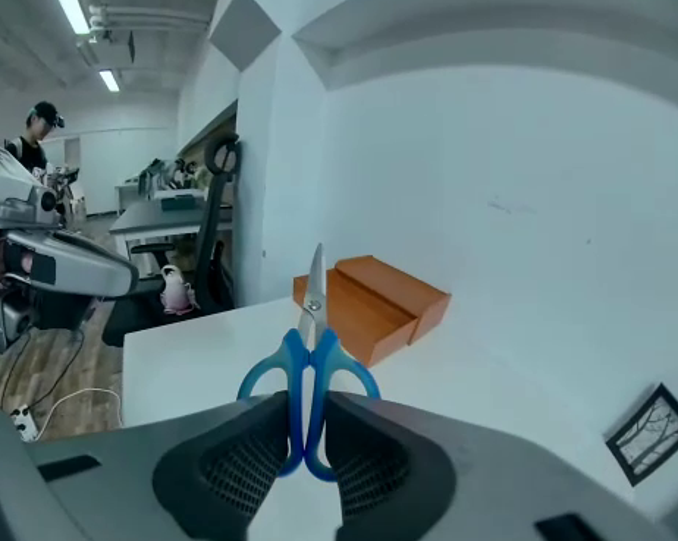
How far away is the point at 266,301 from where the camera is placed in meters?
0.891

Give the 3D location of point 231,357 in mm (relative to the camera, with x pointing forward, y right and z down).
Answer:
(319, -175, 143)

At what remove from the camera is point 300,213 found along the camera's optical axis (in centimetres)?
82.7

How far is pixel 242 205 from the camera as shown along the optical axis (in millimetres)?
892

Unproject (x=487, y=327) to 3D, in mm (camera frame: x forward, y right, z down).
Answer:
(452, 337, 123)

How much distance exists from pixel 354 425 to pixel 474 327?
0.503 meters

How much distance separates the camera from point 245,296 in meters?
1.018

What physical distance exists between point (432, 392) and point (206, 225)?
2.816 ft

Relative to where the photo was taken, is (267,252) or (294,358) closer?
(294,358)

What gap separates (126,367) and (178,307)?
71.9cm

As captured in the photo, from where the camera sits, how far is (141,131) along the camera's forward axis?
316.2 cm

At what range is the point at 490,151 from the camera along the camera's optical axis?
40.2 cm

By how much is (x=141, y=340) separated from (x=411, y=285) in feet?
1.905

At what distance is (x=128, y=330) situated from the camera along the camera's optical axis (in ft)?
2.183

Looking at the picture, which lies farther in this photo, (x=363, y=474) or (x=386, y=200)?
(x=386, y=200)

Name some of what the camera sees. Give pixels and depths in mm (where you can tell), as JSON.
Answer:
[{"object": "scissors", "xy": [310, 376]}, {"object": "orange box", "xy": [369, 305], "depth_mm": 514}]

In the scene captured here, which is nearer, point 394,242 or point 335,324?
point 335,324

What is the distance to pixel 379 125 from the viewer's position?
584 millimetres
